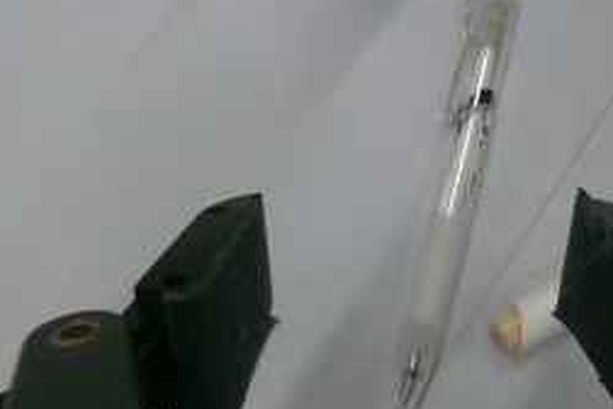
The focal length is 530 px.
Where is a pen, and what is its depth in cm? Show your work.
Location: (422, 310)
Edge pixels: (435, 199), (473, 207)
Size in pixels = sqrt((473 - 435)^2 + (207 - 199)^2) = 39 px
Actual size ≈ 1.2 cm
Depth = focal length * actual size / size in pixels = 530 * 1.2 / 39 = 16.3 cm
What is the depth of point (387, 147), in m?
0.163
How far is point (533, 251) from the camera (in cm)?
15.3
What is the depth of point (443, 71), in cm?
16.9
